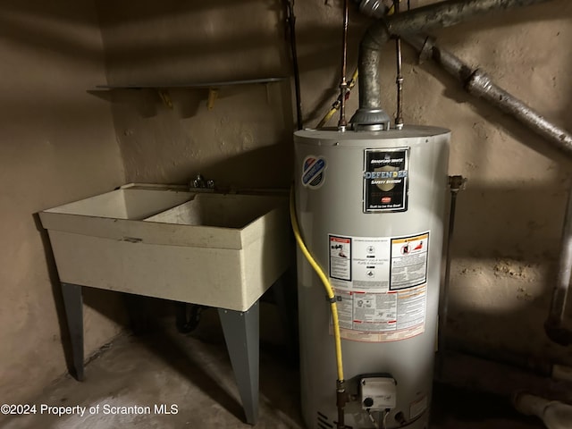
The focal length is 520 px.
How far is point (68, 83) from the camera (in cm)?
223.0
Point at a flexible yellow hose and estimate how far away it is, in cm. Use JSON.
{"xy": [322, 279], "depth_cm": 164.4}
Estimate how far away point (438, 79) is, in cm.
186.2
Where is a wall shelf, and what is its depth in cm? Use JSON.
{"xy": [195, 84], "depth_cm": 212.6}
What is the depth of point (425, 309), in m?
1.691
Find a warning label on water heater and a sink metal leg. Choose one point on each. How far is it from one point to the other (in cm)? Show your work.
Warning label on water heater: at (380, 285), depth: about 160.4 cm
Sink metal leg: at (244, 354), depth: about 184.2 cm
Offset in the image plane: about 52.1 cm
Depth offset = 184.2 - 160.4 = 23.8 cm
Distance = sqrt(offset in the image plane^2 + depth offset^2) = sqrt(52.1^2 + 23.8^2) = 57.3 cm
